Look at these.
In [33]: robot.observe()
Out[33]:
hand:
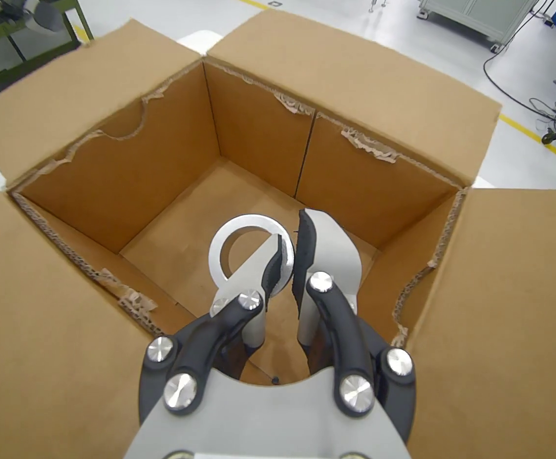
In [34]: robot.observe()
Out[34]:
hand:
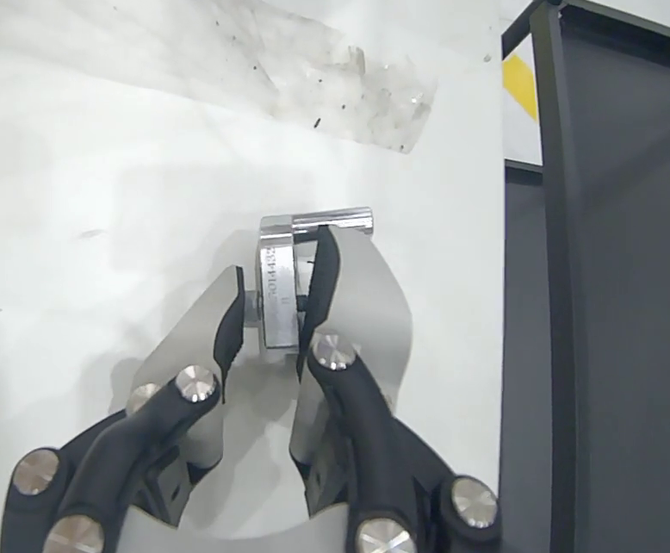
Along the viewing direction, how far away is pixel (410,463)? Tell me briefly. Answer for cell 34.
The depth of pixel (410,463) is 3.2in.
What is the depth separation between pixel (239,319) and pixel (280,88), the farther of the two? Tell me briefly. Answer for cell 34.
Pixel (280,88) sits deeper in the scene than pixel (239,319), by 1.7in.
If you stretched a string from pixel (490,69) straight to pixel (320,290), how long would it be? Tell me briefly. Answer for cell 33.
The distance from pixel (490,69) to pixel (320,290) is 113.1in.
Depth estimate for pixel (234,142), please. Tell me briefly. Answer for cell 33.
The camera is separated from pixel (234,142) by 13.6in.
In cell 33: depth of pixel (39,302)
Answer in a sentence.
Relative to the camera, pixel (39,302) sits at a depth of 5.1in.
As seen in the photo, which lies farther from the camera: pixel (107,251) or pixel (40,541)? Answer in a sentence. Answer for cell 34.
Comparing pixel (107,251) with pixel (40,541), the object at greater depth is pixel (107,251).
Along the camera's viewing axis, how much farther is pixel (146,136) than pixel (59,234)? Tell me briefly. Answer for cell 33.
Pixel (146,136) sits deeper in the scene than pixel (59,234), by 3.2in.
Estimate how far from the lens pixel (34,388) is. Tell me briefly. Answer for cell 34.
In camera coordinates, pixel (34,388) has a depth of 4.4in.
